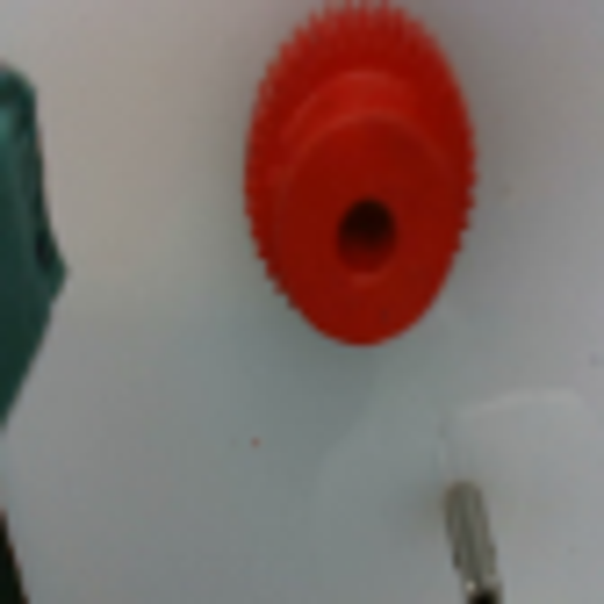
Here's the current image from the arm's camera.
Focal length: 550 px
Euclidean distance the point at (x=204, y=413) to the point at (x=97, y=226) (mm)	111
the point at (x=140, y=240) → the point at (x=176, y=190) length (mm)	30
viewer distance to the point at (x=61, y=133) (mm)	231
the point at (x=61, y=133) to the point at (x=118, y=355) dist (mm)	113
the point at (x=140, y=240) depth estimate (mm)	246
